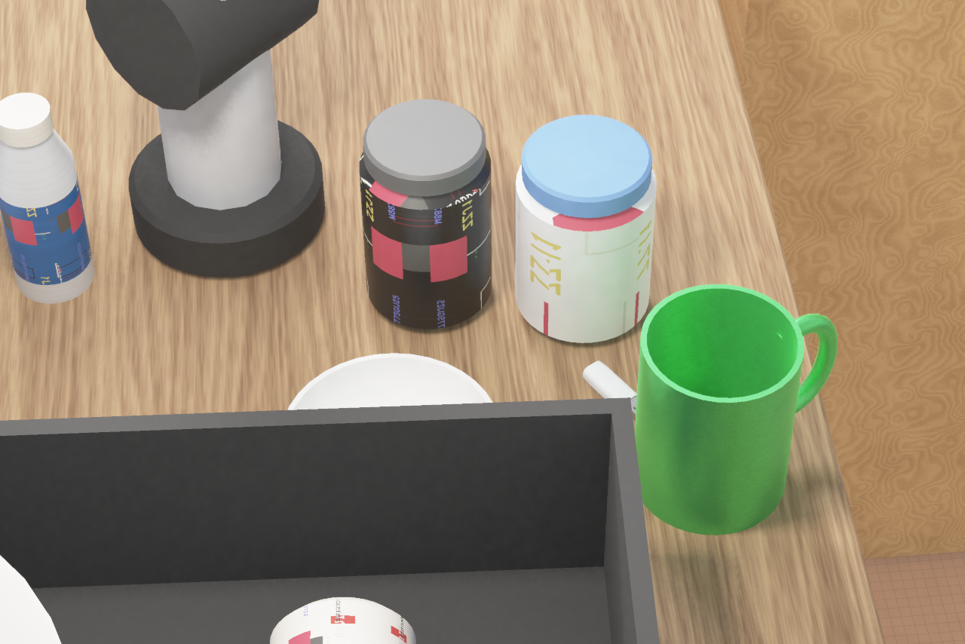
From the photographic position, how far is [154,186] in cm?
128.2

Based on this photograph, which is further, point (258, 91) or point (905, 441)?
point (905, 441)

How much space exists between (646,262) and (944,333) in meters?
0.840

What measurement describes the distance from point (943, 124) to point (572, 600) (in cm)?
82.5

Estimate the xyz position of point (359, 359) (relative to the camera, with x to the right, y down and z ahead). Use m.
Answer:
(-0.066, 0.020, 1.191)

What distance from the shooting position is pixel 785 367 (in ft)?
3.710

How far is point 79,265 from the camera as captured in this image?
125.7cm

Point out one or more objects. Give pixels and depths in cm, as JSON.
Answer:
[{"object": "plug", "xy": [608, 384], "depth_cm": 120.6}]

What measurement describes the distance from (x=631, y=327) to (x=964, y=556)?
1089mm

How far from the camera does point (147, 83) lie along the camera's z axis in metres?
1.198

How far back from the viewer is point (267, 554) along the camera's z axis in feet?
3.642

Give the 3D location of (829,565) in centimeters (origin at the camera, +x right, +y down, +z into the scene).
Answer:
(17.7, 12.4, 113.2)

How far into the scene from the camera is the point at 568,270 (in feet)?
3.918

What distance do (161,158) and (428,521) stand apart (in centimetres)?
32.3

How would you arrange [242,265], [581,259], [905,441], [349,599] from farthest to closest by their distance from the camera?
[905,441] > [242,265] > [581,259] > [349,599]

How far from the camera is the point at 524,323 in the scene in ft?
4.108

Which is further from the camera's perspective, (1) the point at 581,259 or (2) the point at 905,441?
(2) the point at 905,441

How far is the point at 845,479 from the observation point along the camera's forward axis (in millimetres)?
2127
